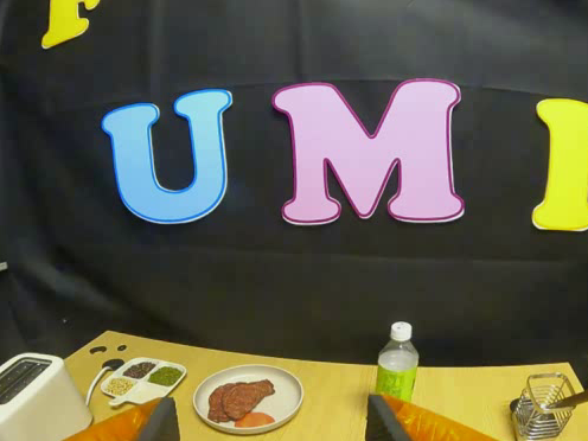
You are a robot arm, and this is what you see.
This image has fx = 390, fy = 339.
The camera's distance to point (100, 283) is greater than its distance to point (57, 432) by 21.4 in.
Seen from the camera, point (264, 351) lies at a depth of 34.4 in.
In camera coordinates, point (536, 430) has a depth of 16.5 in.
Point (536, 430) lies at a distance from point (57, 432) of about 29.3 in.
